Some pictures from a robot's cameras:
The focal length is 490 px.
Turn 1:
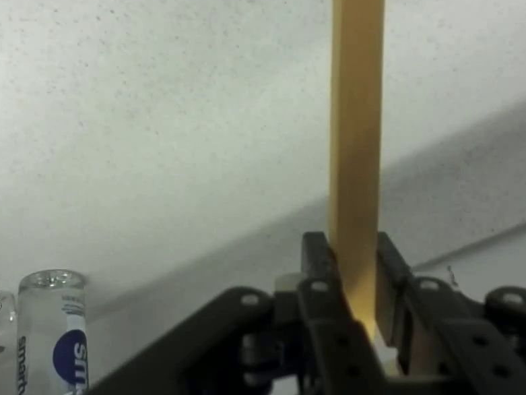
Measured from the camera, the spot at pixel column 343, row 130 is 14.1 cm away.
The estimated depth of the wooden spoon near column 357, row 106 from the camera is 14.0 cm.
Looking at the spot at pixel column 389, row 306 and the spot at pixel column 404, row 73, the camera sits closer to the spot at pixel column 389, row 306.
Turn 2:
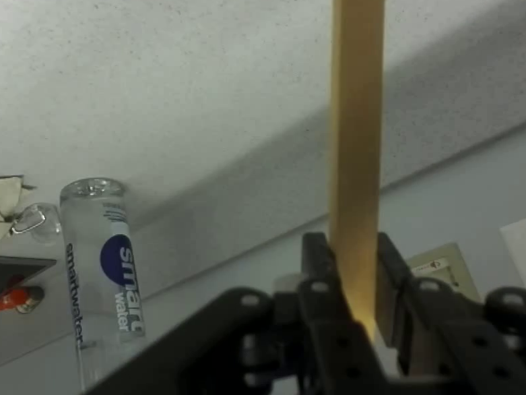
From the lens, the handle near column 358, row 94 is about 14.0 cm away.
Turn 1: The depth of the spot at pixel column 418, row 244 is 54.0 cm.
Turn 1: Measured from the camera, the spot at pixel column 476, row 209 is 52.0 cm away.
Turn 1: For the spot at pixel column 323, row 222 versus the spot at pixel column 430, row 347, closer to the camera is the spot at pixel column 430, row 347.
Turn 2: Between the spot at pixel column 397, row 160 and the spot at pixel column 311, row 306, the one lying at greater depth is the spot at pixel column 397, row 160.
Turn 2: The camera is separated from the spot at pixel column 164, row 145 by 55.5 cm.
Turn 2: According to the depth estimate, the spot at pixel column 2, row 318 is 98.1 cm from the camera.
